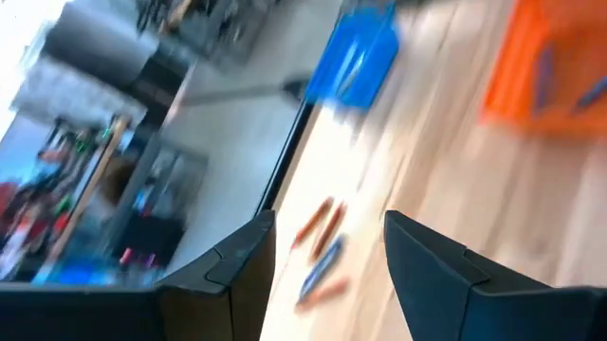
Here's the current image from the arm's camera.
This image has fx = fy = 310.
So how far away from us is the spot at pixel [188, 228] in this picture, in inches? Roughly 114.4 in.
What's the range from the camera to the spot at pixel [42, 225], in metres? Roughly 2.866 m.
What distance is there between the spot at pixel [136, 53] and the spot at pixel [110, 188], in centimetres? Roughly 201.2 cm.
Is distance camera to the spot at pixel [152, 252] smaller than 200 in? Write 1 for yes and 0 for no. 1
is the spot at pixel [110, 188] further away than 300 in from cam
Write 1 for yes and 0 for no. 0
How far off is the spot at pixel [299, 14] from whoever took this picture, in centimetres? Roughly 296.1 cm.
